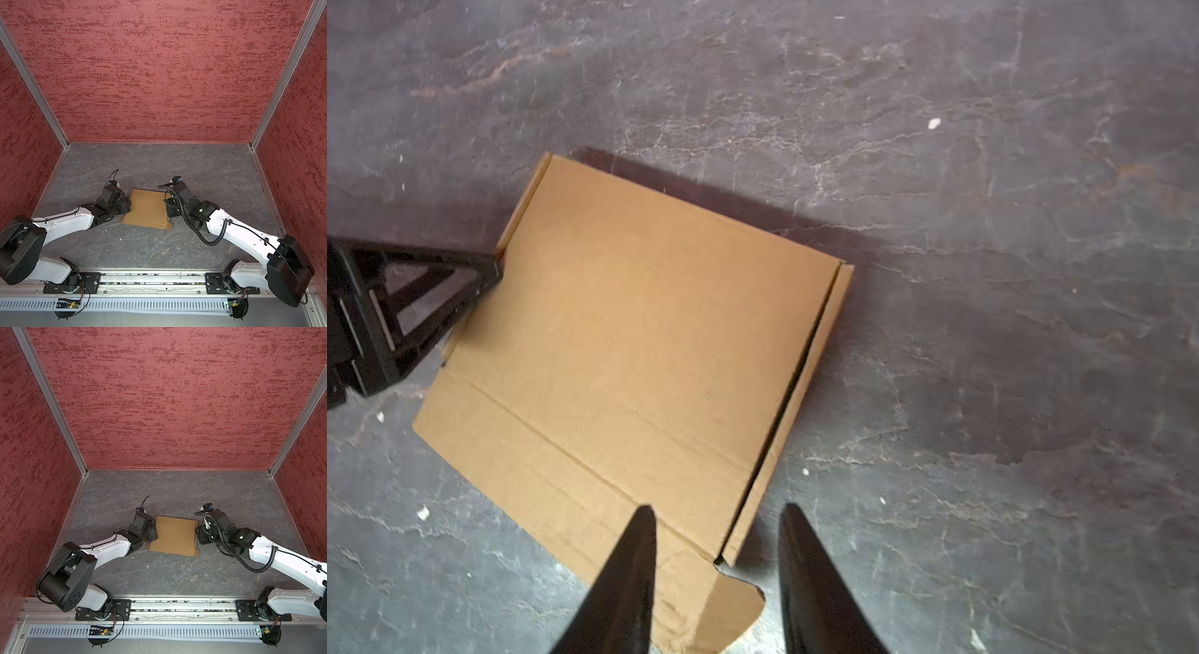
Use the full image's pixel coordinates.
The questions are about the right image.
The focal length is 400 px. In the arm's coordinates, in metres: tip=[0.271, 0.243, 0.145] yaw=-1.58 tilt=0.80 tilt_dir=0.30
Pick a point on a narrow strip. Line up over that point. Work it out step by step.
Narrow strip: at (801, 397)
Where the gripper would land: (769, 479)
Offset right in the image ≈ 0.016 m
Offset up in the image ≈ 0.032 m
Image right, in the arm's axes = (cos(yaw), sin(yaw)) = (cos(-1.58), sin(-1.58)) = (-0.009, -1.000)
Image up, in the arm's axes = (-sin(yaw), cos(yaw)) = (1.000, -0.009)
Move = offset right × image right + offset up × image up = 0.016 × (-0.009, -1.000) + 0.032 × (1.000, -0.009) = (0.032, -0.016) m
New position = tip + move = (0.271, 0.243) + (0.032, -0.016) = (0.303, 0.227) m
Distance to move = √(0.032² + (-0.016)²) = 0.036 m
Lined up already (within 0.02 m)? 0.036 ≥ 0.02, so no
